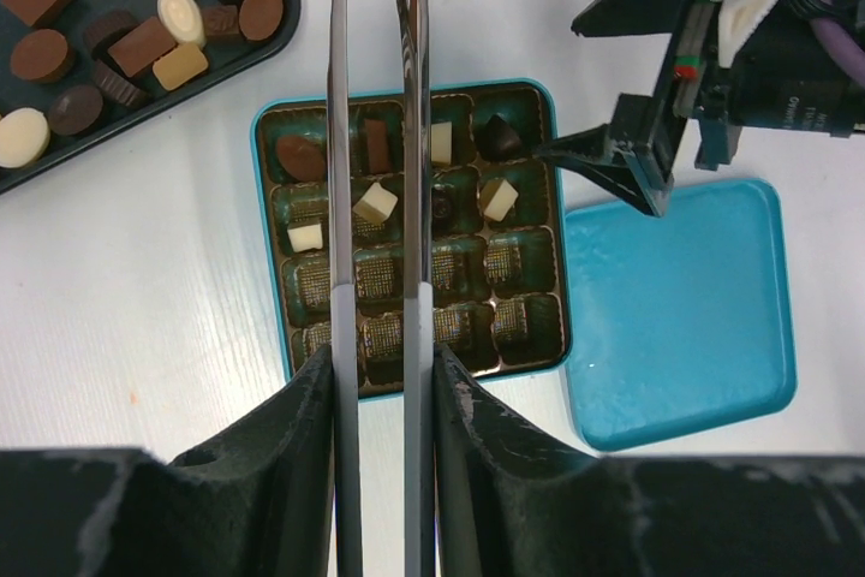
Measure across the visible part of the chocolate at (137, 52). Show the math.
Real size ~ 3.8 cm
Edges: (118, 67), (167, 30)
Size in the image = sqrt((167 - 118)**2 + (67 - 30)**2) = 61 px
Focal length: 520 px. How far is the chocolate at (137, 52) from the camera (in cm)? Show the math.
Depth = focal length * real size / size in the image = 520 * 3.8 / 61 = 32.4 cm
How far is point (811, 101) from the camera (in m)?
0.191
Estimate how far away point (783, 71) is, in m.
0.190
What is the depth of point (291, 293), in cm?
33.3
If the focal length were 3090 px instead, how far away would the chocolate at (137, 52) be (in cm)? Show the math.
Depth = focal length * real size / size in the image = 3090 * 3.8 / 61 = 192.5 cm
